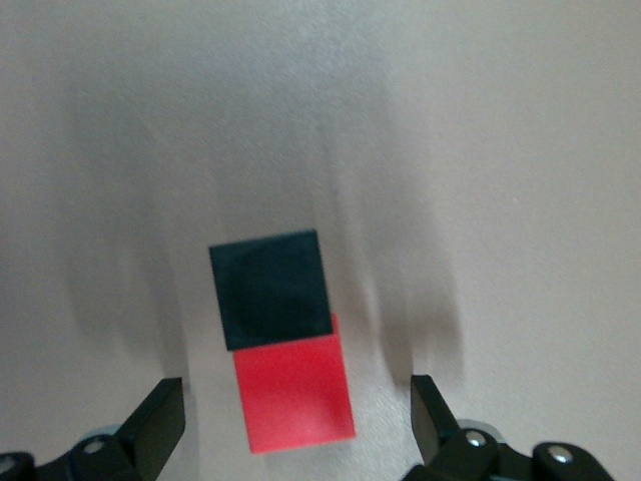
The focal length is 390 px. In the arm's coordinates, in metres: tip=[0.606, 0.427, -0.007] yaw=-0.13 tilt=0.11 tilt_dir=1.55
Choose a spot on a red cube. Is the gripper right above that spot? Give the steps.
Red cube: pixel (293, 398)
Spot straight below the gripper: (297, 383)
Error right in the picture: about 0.000 m
Error up in the picture: about 0.002 m
Picture right, in the arm's axes = (cos(yaw), sin(yaw)) = (cos(-0.13), sin(-0.13)) = (0.992, -0.130)
Picture up, in the arm's axes = (-sin(yaw), cos(yaw)) = (0.130, 0.992)
Move = error right * picture right + error up * picture up = 0.000 * (0.992, -0.130) + 0.002 * (0.130, 0.992) = (0.000, 0.002) m
New position = tip + move = (0.606, 0.427) + (0.000, 0.002) = (0.606, 0.429) m
Length of the move = sqrt(0.000^2 + 0.002^2) = 0.002 m
Lined up (within 0.02 m)? 0.002 < 0.02, so yes
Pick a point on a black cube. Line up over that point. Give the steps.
Black cube: pixel (271, 288)
Spot straight below the gripper: (297, 383)
Error right in the picture: about -0.005 m
Error up in the picture: about 0.045 m
Picture right, in the arm's axes = (cos(yaw), sin(yaw)) = (cos(-0.13), sin(-0.13)) = (0.992, -0.130)
Picture up, in the arm's axes = (-sin(yaw), cos(yaw)) = (0.130, 0.992)
Move = error right * picture right + error up * picture up = -0.005 * (0.992, -0.130) + 0.045 * (0.130, 0.992) = (0.001, 0.045) m
New position = tip + move = (0.606, 0.427) + (0.001, 0.045) = (0.607, 0.472) m
Length of the move = sqrt(0.001^2 + 0.045^2) = 0.045 m
Lined up before moving (within 0.02 m)? 0.045 >= 0.02, so no
